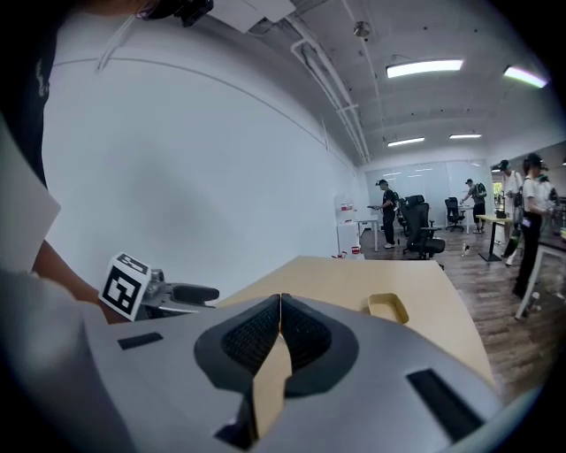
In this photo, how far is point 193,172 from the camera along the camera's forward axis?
0.509 metres

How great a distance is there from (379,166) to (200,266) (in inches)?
209.55

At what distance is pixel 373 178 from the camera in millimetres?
3932

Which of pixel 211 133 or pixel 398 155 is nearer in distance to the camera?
pixel 211 133

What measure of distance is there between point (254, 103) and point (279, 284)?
1263 mm

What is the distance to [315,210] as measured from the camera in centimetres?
142.0

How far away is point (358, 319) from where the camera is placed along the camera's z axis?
0.213ft

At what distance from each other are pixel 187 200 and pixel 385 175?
17.205 ft

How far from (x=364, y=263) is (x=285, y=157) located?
3.267ft

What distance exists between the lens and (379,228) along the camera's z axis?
4070 millimetres

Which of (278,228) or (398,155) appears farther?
(398,155)

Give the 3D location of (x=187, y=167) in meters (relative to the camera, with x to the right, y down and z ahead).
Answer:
(-0.422, -0.265, 0.489)

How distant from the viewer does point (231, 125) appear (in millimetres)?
652

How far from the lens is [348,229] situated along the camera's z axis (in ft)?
6.067

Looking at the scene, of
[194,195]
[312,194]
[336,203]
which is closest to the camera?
[194,195]

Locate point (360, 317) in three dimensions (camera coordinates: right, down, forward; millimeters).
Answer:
(47, 55, 66)

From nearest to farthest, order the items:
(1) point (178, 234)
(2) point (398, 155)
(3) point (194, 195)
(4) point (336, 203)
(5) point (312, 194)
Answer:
(1) point (178, 234) → (3) point (194, 195) → (5) point (312, 194) → (4) point (336, 203) → (2) point (398, 155)

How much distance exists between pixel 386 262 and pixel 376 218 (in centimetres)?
231.1

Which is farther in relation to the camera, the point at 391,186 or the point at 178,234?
the point at 391,186

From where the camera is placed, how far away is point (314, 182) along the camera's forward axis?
56.70 inches

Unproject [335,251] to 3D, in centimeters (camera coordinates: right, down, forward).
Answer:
(77.4, 36.0, 188.8)

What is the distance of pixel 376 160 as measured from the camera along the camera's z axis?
3734 mm

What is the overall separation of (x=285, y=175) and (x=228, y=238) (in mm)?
679
